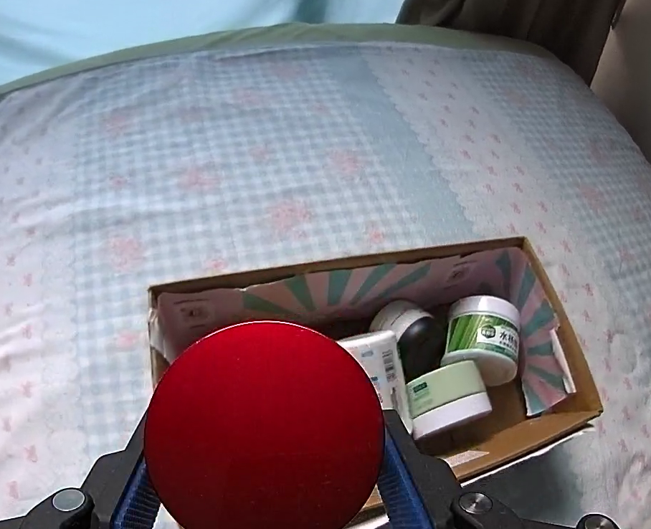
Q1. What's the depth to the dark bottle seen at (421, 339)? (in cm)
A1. Approximately 33.8 centimetres

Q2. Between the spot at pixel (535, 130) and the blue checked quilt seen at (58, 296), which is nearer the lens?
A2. The blue checked quilt seen at (58, 296)

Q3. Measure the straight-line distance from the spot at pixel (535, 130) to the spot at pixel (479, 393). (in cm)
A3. Approximately 46.5 centimetres

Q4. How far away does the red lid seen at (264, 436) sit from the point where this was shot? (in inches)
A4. Approximately 3.2 inches

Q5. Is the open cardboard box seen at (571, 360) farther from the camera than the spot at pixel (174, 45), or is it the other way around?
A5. The spot at pixel (174, 45)

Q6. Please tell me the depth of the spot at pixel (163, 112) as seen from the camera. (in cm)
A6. Approximately 51.5 centimetres

